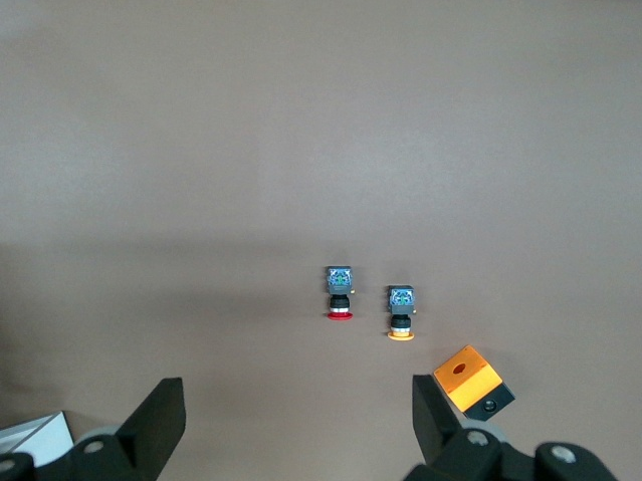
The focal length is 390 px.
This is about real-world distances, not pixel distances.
Prompt: How far is the spot at pixel [154, 193] from the spot at pixel [342, 117]?
Response: 30.0 cm.

Prompt: how far away is the spot at pixel [237, 437] from the camera in this shot
Response: 61.7 cm.

Prompt: What's the camera's distance to the spot at pixel [298, 28]?
Response: 55.2 cm.

Prompt: Please estimate how far the spot at pixel [502, 411] lies from the spot at pixel [334, 180].
Response: 44.9 cm.

Prompt: Is the spot at pixel [502, 411] more distant from the camera than 35 cm? Write 1 for yes and 0 for no.
Response: 1

Prompt: The spot at pixel [393, 185] and the spot at pixel [237, 437]: distance?
Response: 46.5 cm.

Prompt: Can you tell if the spot at pixel [334, 180] is more than 100 cm away from the camera? Write 1 for yes and 0 for no.
Response: 0

Prompt: i need the depth for the spot at pixel [154, 193]
Response: 58.0 cm.

